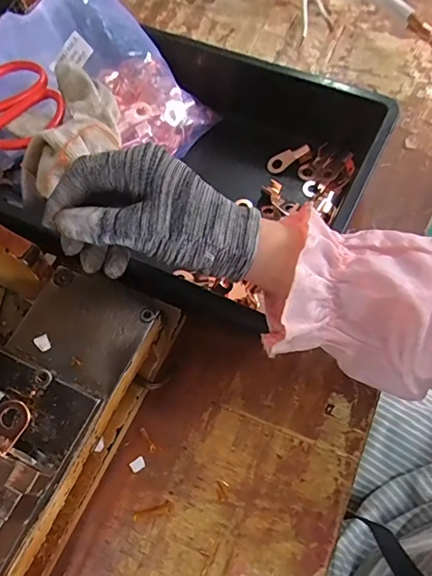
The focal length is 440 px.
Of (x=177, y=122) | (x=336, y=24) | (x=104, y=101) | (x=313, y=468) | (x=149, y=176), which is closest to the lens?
(x=149, y=176)

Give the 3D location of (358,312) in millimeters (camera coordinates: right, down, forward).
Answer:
(91, 18, 297)

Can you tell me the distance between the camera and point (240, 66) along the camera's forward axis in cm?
45.4

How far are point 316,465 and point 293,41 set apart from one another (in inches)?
18.35

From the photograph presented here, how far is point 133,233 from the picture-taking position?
0.266 meters

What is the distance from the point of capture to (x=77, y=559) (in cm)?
30.3

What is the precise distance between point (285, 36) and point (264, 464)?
0.476m

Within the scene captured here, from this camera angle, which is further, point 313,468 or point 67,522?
point 313,468

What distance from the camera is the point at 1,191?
42.8 centimetres

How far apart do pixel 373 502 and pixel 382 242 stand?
329 mm

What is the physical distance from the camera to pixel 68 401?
0.267 metres

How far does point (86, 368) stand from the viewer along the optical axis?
0.288 meters

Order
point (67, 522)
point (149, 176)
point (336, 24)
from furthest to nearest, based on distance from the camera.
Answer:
point (336, 24) > point (67, 522) > point (149, 176)

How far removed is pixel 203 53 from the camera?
462 millimetres

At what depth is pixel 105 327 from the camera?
0.998 ft

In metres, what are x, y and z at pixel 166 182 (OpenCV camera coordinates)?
(-0.030, -0.061, 0.270)

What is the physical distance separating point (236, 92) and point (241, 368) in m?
0.278

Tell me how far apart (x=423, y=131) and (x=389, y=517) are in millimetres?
403

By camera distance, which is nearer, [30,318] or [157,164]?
[157,164]

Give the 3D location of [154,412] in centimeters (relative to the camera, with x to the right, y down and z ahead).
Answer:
(-5.2, 10.4, 35.7)

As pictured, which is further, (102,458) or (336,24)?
(336,24)

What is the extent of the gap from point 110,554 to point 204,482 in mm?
90

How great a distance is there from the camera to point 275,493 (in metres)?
0.331
